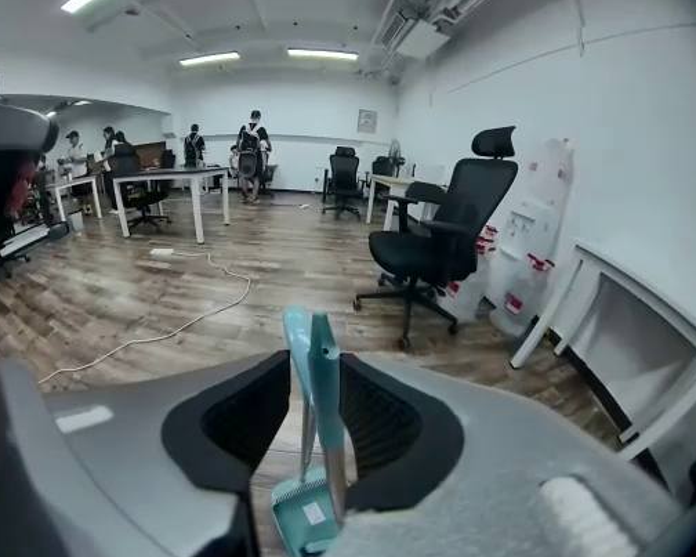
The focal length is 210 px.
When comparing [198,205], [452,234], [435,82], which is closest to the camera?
[452,234]

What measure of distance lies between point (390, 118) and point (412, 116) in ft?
3.412

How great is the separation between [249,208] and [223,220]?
0.832 metres

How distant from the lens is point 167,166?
3.697 meters

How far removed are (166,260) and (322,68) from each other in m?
5.000

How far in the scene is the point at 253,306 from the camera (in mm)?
1214

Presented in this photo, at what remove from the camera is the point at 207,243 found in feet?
6.017

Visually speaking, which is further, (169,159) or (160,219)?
(169,159)

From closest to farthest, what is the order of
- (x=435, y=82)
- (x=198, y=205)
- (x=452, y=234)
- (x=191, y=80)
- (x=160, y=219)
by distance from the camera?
(x=452, y=234) < (x=198, y=205) < (x=160, y=219) < (x=435, y=82) < (x=191, y=80)

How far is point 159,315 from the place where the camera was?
3.092 feet

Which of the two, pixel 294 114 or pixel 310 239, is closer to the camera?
pixel 310 239

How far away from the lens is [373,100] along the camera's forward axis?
3.841 meters

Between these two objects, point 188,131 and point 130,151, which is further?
point 188,131

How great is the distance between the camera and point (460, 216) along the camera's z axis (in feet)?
3.652

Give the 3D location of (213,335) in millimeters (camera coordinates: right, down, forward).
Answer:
(-697, 318, 953)

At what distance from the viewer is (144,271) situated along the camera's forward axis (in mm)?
1226

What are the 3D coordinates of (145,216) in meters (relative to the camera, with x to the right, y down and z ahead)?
(-2.588, -0.748, 1.854)

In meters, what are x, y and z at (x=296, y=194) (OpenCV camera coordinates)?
(-1.256, -2.090, 4.774)

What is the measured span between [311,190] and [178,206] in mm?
3072

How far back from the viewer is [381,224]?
326.2 cm

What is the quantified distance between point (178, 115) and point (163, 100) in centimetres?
59.1

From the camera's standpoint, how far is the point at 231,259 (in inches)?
65.20

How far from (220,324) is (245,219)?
7.007ft
